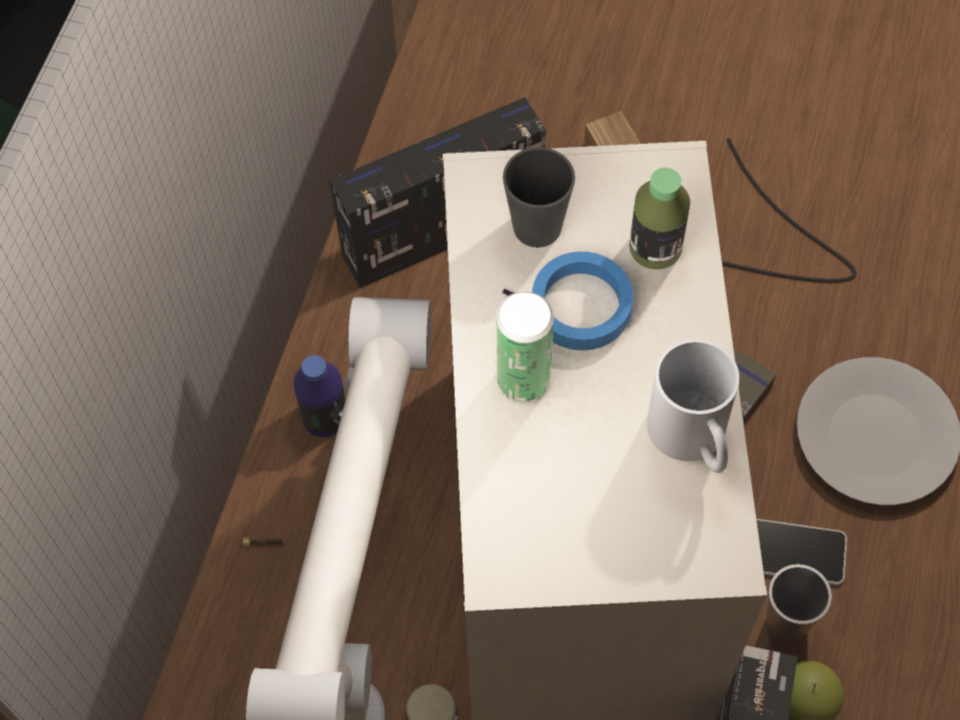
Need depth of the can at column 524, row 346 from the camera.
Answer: 1.54 metres
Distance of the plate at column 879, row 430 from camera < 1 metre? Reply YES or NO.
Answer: NO
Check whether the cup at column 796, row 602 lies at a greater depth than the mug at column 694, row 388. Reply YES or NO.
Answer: YES
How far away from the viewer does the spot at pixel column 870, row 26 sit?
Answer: 2.49 metres
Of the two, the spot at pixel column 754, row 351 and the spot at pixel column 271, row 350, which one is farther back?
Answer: the spot at pixel column 271, row 350
